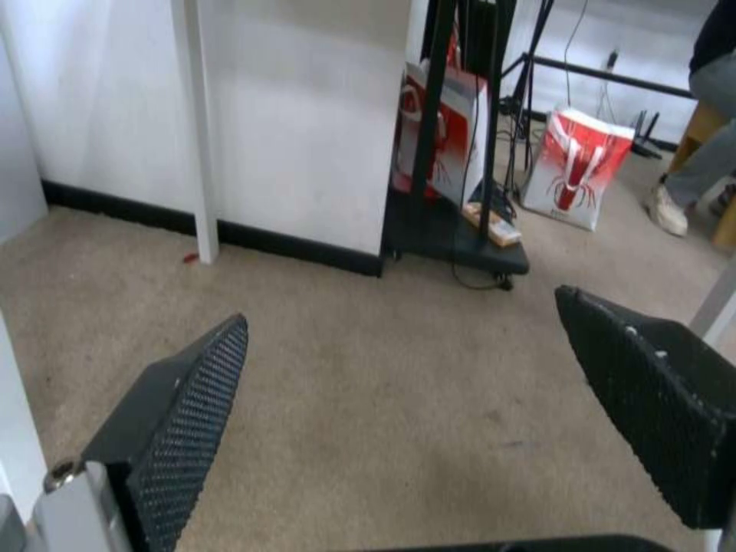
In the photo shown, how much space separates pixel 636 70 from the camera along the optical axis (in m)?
2.567

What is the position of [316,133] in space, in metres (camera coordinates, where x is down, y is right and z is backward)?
(-0.262, -0.126, -0.856)

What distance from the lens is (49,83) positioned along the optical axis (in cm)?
85.0

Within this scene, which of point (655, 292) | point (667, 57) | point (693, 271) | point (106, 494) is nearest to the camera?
point (106, 494)

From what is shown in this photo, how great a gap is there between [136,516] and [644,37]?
3311 mm

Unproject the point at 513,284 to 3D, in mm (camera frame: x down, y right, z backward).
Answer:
(0, 412, -1083)

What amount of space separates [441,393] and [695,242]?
1544mm

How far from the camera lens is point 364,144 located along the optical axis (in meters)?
0.862

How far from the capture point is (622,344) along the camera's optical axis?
87 mm

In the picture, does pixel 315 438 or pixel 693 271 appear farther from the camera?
pixel 693 271

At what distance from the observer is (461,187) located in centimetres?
109.2

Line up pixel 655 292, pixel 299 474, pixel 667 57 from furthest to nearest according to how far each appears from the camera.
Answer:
pixel 667 57 → pixel 655 292 → pixel 299 474

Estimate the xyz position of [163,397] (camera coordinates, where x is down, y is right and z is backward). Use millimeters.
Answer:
(19, -46, -82)

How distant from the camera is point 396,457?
63.5cm

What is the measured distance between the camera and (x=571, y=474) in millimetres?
674

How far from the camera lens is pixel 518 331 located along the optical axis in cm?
94.0

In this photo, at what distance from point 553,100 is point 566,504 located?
2599mm

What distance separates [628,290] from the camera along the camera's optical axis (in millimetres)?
1194

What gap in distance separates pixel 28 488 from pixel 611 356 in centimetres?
66.9

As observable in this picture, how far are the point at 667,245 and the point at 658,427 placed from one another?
1.850 metres

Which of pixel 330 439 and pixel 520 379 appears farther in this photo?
pixel 520 379

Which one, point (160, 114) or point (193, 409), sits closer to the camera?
point (193, 409)

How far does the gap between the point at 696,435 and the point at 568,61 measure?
121.06 inches
